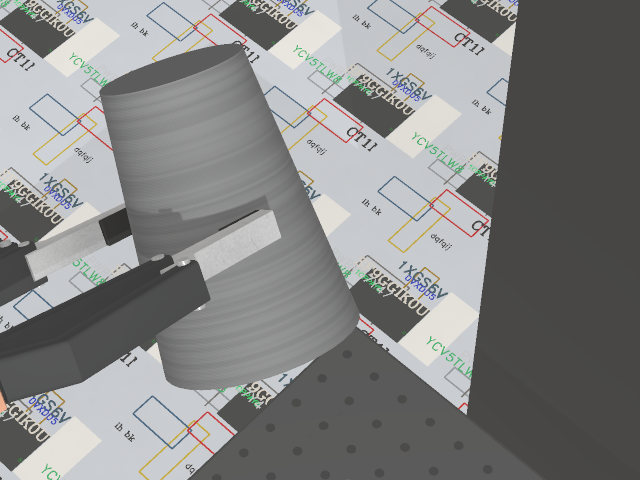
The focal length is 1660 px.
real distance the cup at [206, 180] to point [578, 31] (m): 0.3
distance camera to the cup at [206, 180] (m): 0.6
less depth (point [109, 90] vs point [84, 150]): point [109, 90]
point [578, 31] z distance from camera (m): 0.8
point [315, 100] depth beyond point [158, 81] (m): 1.5
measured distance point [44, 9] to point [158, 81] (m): 1.7
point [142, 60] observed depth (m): 2.2
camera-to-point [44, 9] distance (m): 2.2
